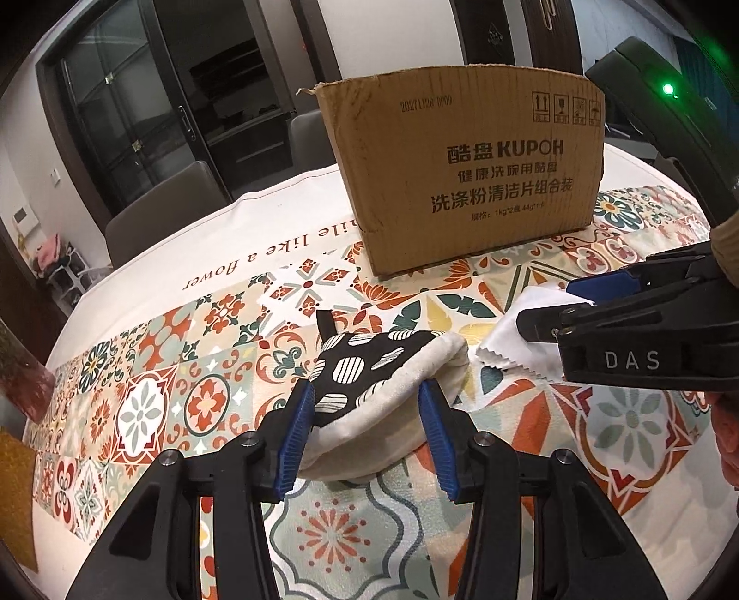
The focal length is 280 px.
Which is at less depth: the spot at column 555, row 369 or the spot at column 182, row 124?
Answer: spot at column 555, row 369
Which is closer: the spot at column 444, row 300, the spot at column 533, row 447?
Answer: spot at column 533, row 447
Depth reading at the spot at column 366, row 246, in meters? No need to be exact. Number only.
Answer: 0.20
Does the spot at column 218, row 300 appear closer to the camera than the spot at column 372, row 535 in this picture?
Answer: no
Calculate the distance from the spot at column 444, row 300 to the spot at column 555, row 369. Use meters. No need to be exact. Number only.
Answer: 0.09
